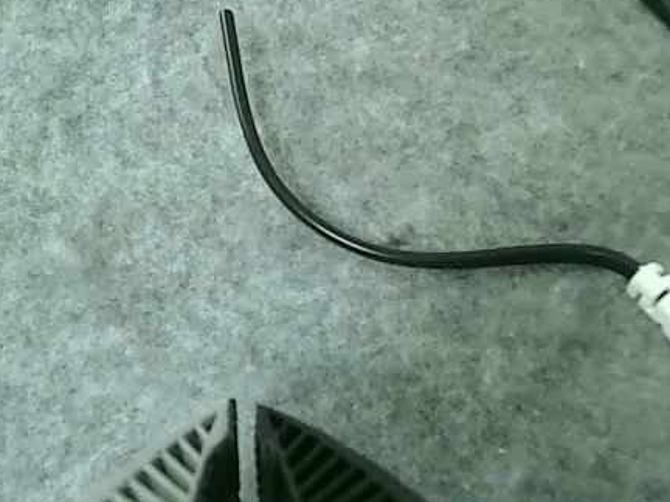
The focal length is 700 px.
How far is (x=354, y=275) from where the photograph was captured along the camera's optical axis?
0.150 metres

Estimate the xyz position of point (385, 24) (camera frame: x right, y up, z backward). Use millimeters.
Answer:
(12, 53, -168)

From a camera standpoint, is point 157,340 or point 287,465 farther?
point 157,340

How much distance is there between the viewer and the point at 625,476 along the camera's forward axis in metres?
0.135

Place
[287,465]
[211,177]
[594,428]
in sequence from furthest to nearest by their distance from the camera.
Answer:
[211,177] > [594,428] > [287,465]

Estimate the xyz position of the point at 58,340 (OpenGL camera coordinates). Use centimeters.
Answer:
(-6.0, -1.9, -15.0)

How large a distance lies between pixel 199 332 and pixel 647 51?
11.5 cm

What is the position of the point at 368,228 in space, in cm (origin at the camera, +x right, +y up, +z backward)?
(0.7, 0.5, -15.3)

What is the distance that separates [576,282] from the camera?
0.482 ft

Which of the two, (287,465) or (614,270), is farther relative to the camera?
(614,270)

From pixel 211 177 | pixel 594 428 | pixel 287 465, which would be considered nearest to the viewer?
pixel 287 465

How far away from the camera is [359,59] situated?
6.53 inches

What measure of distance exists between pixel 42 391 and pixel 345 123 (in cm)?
8.9

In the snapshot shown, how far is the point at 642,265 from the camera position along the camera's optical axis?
14.7cm

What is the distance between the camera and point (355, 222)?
154 mm

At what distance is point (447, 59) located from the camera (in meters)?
0.164

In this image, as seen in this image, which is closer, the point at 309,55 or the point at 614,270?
the point at 614,270

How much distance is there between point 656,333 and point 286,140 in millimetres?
87

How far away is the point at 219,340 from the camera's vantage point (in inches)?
5.80

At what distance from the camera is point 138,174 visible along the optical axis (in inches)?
6.33

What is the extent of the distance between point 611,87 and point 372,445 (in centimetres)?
9.3

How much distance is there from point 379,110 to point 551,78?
3.8cm

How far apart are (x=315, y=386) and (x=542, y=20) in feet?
0.318
